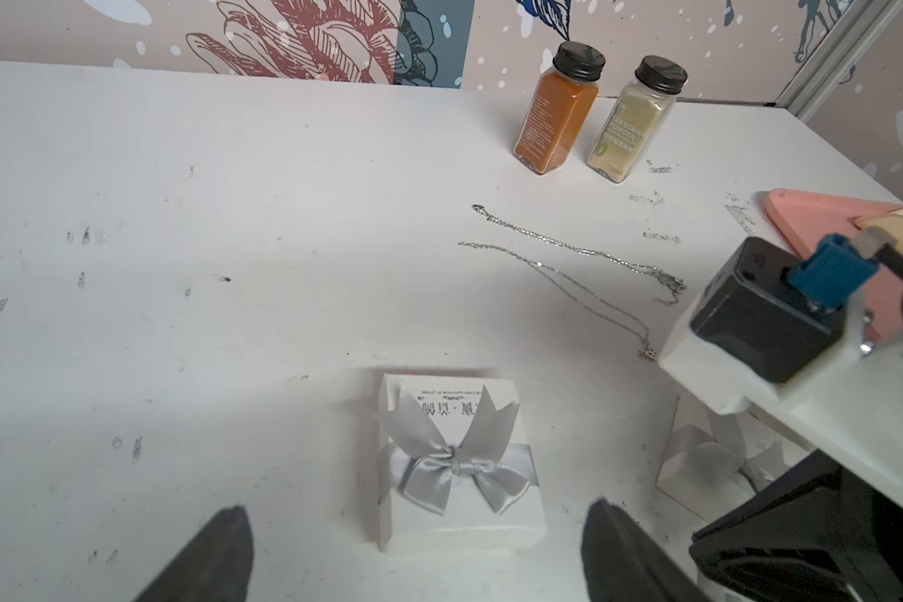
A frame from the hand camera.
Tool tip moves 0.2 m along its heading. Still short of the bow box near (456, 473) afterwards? no
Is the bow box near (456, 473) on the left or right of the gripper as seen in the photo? right
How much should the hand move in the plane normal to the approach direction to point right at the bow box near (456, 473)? 0.019 m to the right; 0.088 m down
